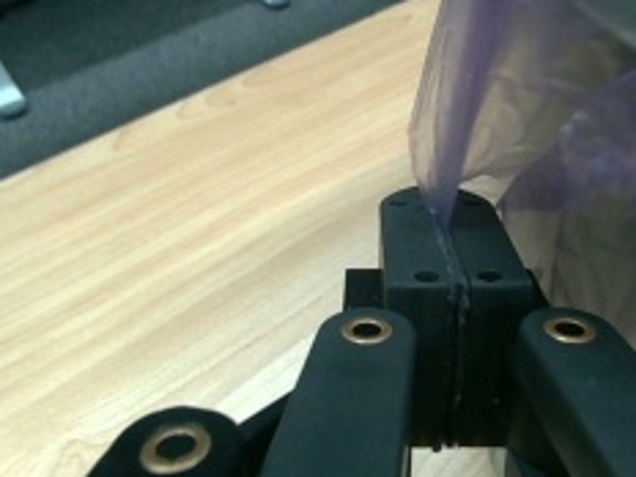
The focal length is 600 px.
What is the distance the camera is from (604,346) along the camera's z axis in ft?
0.229

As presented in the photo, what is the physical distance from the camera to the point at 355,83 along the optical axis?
0.377 m

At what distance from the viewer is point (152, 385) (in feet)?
0.814

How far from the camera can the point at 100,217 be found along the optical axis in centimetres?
31.5

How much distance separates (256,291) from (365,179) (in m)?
0.088

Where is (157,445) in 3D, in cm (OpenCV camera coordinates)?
(-1.6, 2.1, 6.3)

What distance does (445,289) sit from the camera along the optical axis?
8.3 centimetres

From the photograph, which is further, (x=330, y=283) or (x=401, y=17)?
(x=401, y=17)

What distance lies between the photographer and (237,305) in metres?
0.271

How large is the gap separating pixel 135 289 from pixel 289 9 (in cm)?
161.8

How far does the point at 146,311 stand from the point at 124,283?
0.068 ft

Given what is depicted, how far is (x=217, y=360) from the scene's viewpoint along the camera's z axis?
253 millimetres

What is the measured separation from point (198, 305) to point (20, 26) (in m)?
1.809

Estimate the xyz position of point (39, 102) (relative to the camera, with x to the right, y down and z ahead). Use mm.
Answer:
(-668, -330, 1517)

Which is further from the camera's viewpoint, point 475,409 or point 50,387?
point 50,387

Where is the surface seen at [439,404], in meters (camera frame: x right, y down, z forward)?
(0.018, 0.025, 0.087)

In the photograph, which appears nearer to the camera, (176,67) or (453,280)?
(453,280)

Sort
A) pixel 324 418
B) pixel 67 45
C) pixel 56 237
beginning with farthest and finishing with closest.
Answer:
pixel 67 45 > pixel 56 237 > pixel 324 418

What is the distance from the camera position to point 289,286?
0.275 m

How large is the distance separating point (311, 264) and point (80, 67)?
5.040 feet

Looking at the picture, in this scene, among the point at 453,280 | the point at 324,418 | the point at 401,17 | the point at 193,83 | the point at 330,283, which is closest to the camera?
the point at 324,418

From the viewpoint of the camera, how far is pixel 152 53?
163.6 centimetres

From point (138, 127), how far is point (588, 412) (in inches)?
13.43
